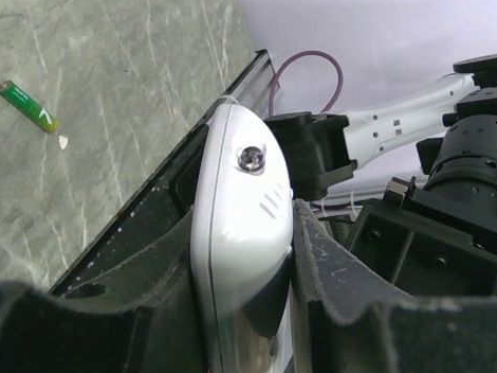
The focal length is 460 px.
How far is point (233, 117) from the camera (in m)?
0.106
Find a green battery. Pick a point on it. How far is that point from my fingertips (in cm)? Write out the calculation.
Where the fingertips would meet: at (256, 206), depth ≈ 14.9 cm
Green battery: at (13, 93), depth ≈ 28.7 cm
Ahead = object depth - fingertip depth = 28.7 - 14.9 = 13.8 cm
Right of the fingertips ≈ -16.0 cm
Down from the fingertips ≈ -5.4 cm
Straight-line distance = sqrt(ahead^2 + right^2 + down^2) = sqrt(13.8^2 + (-16.0)^2 + (-5.4)^2) = 21.8 cm
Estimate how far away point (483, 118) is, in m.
0.285
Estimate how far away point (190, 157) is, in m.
0.477
